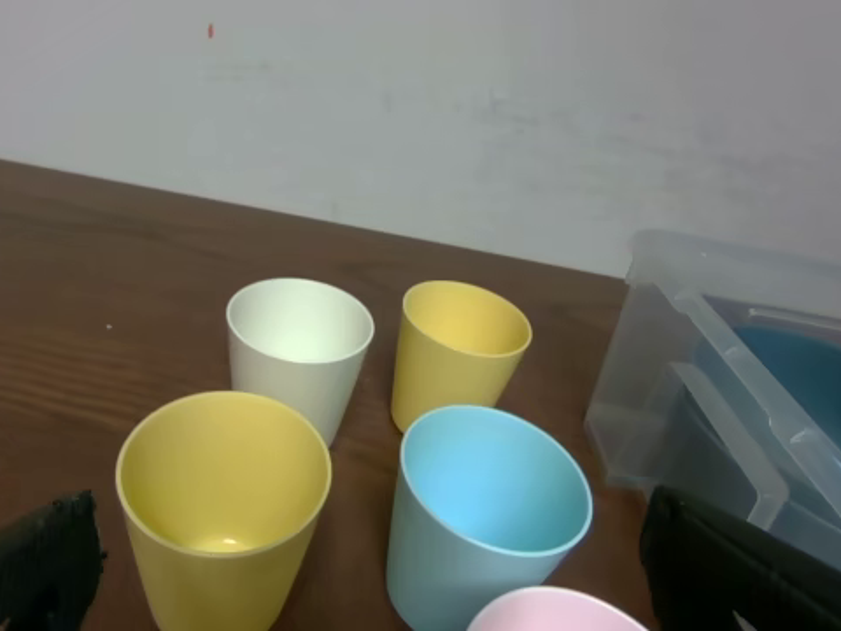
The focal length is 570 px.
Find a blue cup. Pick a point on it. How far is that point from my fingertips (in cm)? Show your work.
Where the fingertips would meet: at (353, 518), depth ≈ 9.5 cm
Blue cup: at (493, 500), depth ≈ 27.1 cm
Ahead = object depth − fingertip depth = 27.1 − 9.5 = 17.6 cm
Right of the fingertips ≈ 6.5 cm
Down from the fingertips ≈ 5.4 cm
Distance = √(ahead² + right² + down²) = √(17.6² + 6.5² + 5.4²) = 19.5 cm
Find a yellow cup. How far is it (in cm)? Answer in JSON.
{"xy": [466, 330], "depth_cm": 35.8}
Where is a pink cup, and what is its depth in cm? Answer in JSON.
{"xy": [528, 603], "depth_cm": 20.0}
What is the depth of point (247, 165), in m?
0.576
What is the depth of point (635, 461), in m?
0.331
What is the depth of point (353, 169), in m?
0.566
